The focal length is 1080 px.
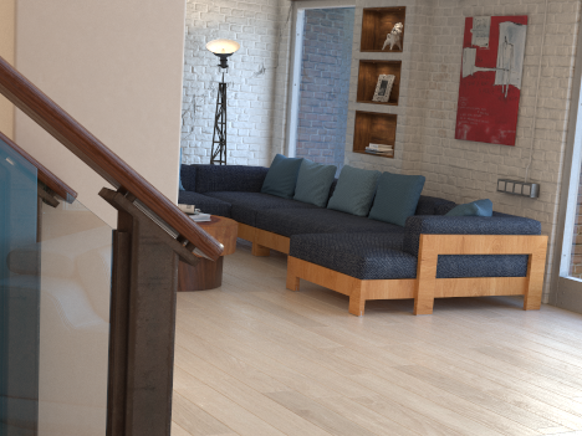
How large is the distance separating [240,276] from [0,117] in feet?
17.0

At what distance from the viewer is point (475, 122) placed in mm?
8479

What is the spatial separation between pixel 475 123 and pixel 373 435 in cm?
456

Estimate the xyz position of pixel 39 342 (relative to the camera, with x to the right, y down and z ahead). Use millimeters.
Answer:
(-448, 226, 1997)

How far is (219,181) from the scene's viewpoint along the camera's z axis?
10302mm

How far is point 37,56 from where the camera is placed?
289 centimetres

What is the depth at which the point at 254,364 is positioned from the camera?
214 inches

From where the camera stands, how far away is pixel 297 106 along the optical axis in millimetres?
11334

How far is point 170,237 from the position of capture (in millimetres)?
2047

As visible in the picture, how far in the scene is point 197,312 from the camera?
263 inches

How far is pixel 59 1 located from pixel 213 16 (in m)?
8.40

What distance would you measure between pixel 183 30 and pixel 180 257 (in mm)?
1135

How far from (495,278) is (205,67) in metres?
4.86

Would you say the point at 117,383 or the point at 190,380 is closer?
the point at 117,383

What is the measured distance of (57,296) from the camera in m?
2.00

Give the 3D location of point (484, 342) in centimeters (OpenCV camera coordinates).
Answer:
(114, 73, 632)

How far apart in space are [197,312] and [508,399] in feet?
7.52

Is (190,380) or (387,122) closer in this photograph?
(190,380)

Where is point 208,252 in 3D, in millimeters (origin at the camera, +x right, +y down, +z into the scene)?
(-153, 67, 2073)

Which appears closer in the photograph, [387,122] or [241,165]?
[387,122]

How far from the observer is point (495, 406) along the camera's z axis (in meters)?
4.90

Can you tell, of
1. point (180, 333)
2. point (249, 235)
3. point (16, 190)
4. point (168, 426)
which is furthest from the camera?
point (249, 235)

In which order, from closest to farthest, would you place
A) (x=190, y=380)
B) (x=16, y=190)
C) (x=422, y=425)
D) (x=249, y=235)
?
(x=16, y=190) < (x=422, y=425) < (x=190, y=380) < (x=249, y=235)
